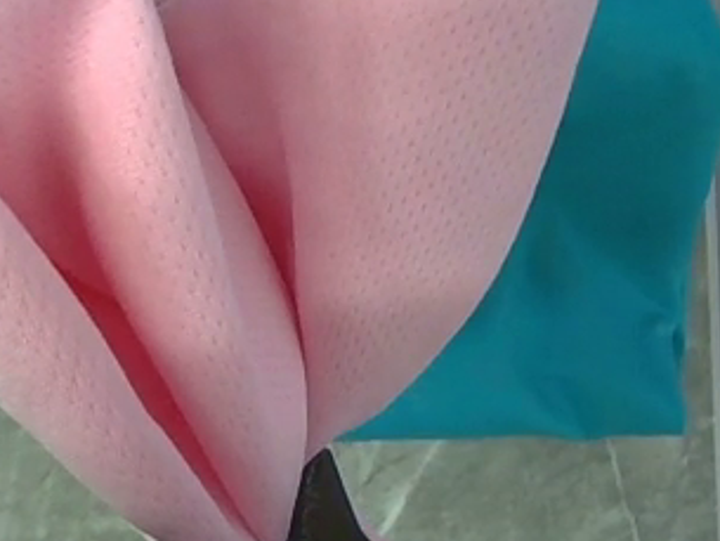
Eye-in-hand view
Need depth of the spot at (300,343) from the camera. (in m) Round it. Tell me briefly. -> That's 0.11 m.
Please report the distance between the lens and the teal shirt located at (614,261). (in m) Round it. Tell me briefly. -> Its depth is about 0.36 m.
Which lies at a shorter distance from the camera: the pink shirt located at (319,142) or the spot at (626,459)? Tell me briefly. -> The pink shirt located at (319,142) is in front.
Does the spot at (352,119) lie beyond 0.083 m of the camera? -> Yep
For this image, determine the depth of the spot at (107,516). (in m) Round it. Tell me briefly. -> Around 0.38 m.
